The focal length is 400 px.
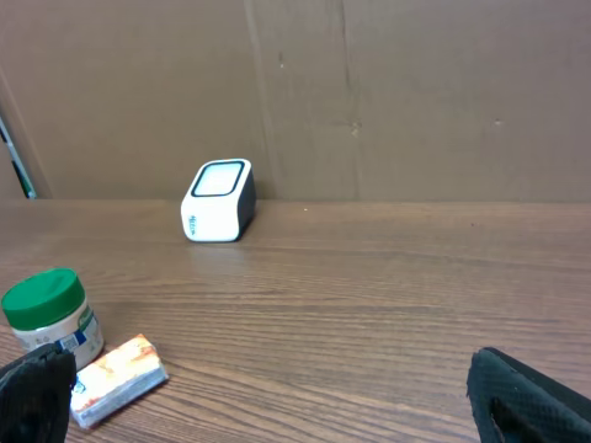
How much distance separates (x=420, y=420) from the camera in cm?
28.7

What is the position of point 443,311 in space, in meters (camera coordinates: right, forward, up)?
(0.142, 0.387, -0.087)

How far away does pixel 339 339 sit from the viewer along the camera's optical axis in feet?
1.220

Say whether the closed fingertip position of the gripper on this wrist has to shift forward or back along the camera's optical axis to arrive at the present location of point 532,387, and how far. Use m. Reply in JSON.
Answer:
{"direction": "back", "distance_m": 0.019}

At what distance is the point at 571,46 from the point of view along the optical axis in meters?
0.472

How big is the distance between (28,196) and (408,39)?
1.030 m

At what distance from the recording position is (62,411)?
0.087 meters

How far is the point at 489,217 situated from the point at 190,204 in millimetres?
414

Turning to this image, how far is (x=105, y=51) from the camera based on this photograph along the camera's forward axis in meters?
0.717

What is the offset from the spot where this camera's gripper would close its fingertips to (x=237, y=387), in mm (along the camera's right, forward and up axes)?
(-45, 239, -105)

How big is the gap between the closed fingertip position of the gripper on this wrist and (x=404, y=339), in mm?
294

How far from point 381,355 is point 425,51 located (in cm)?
39.5

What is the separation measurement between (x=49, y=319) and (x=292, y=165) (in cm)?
43.8

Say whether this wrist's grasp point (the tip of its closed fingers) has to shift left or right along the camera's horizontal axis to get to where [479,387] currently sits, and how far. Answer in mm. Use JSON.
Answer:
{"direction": "right", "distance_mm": 47}

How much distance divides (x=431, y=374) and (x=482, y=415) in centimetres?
25.2

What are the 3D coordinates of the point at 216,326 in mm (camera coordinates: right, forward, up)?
(-82, 411, -109)

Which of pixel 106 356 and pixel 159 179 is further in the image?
pixel 159 179

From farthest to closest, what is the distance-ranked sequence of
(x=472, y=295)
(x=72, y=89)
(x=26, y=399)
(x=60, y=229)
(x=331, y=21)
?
(x=72, y=89) > (x=60, y=229) > (x=331, y=21) > (x=472, y=295) > (x=26, y=399)

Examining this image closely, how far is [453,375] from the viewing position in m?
0.319

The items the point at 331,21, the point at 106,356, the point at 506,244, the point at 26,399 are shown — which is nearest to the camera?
the point at 26,399

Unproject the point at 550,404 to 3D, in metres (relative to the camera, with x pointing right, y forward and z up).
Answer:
(0.045, 0.071, -0.032)

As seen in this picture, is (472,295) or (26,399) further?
(472,295)

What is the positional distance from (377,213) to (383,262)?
0.138 meters

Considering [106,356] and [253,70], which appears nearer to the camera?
[106,356]

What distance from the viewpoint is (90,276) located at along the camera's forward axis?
547mm

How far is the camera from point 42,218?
0.805 metres

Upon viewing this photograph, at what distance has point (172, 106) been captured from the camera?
714 millimetres
